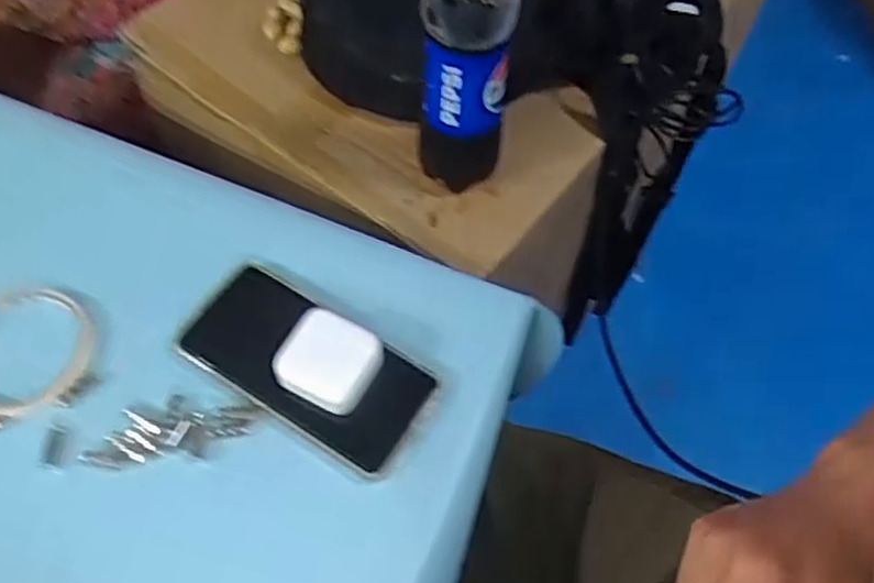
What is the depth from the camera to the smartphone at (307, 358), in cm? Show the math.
Edge pixels: (210, 299), (409, 430)
True span parallel to the image plane: about 15.3 cm
Span in the image = sqrt((409 - 210)^2 + (430 - 299)^2) = 238 px
Focal length: about 780 px
Depth = focal length * true span / span in the image = 780 * 15.3 / 238 = 50.1 cm
